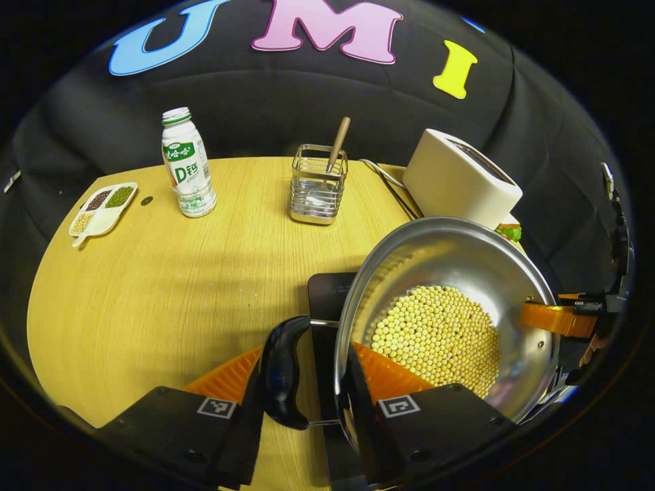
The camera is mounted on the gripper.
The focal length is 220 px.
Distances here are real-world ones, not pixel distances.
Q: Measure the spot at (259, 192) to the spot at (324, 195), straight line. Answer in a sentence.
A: The direct distance between the spot at (259, 192) and the spot at (324, 195) works out to 14.1 cm.
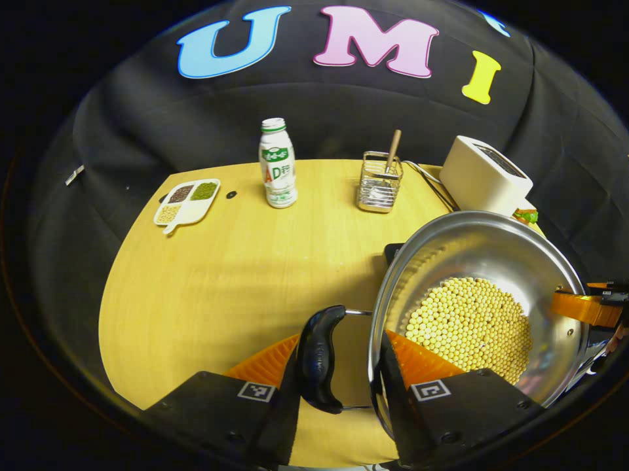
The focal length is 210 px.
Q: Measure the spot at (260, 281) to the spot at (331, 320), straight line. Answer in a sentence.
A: The direct distance between the spot at (260, 281) and the spot at (331, 320) works out to 21.4 cm.
